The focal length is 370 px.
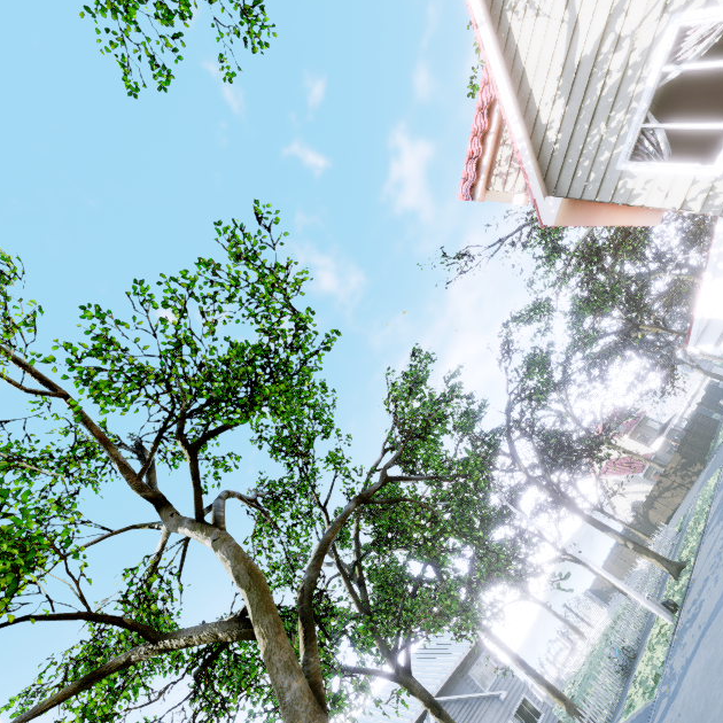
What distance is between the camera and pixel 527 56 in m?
6.84

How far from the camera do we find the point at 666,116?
8.21 m

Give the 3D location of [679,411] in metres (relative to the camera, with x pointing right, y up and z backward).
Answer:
(46.36, -7.35, -53.60)

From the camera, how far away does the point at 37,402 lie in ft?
34.6

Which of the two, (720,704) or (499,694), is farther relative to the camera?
(499,694)

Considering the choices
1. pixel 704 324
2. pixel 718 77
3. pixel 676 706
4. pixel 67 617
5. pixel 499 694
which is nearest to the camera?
pixel 67 617

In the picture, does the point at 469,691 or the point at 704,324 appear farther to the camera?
the point at 469,691

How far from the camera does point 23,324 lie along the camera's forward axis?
18.9 feet

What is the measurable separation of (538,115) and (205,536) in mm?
9972

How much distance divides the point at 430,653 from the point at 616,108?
34171 millimetres

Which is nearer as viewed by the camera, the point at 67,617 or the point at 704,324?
the point at 67,617

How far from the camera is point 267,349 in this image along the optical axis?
25.7ft

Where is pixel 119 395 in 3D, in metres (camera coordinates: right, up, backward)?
(-4.45, -0.63, -6.74)

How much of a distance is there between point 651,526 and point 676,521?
783 centimetres

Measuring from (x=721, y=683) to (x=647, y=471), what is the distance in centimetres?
3825

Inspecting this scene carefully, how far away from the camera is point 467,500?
1970 cm

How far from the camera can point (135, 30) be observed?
31.1 feet

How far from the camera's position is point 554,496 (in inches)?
872

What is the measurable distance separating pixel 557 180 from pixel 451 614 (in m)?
12.1

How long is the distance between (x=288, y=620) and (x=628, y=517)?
4258 centimetres

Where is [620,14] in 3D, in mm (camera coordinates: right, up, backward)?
(4040, 5425, -5776)

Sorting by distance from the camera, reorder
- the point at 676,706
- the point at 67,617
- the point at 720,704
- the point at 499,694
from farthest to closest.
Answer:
the point at 499,694 → the point at 676,706 → the point at 720,704 → the point at 67,617

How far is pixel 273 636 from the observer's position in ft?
16.9
